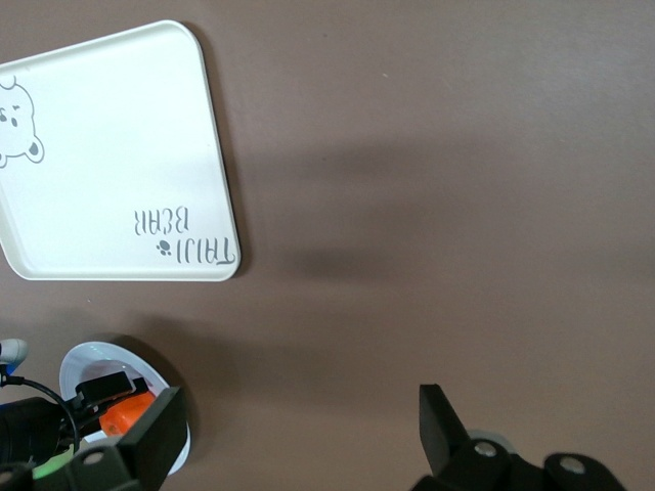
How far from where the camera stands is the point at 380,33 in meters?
0.323

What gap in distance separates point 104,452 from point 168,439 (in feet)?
0.092

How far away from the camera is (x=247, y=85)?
375mm

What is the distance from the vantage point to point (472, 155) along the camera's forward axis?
0.329m

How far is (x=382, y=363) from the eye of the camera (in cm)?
41.9

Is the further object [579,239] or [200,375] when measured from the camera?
[200,375]

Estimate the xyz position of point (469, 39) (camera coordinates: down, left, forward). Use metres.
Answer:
(-0.161, -0.108, 0.304)

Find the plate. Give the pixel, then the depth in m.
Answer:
(88, 363), 0.539 m

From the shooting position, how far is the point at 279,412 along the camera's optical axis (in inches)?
19.23

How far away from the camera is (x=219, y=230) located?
432 mm

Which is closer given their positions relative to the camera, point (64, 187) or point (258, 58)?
point (258, 58)

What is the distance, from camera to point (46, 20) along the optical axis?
0.427 metres

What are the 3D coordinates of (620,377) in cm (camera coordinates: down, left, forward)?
(11.5, -25.5, 34.4)

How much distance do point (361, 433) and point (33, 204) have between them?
0.509m

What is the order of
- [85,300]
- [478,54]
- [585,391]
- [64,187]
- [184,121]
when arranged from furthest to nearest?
[85,300] > [64,187] > [184,121] > [585,391] > [478,54]

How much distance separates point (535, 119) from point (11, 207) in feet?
2.075

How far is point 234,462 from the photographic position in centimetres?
54.6

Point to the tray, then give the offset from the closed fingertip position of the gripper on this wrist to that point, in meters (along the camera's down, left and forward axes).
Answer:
[103, 154], offset (-0.166, 0.250, 0.289)

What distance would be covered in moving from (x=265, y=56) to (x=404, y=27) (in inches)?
5.00
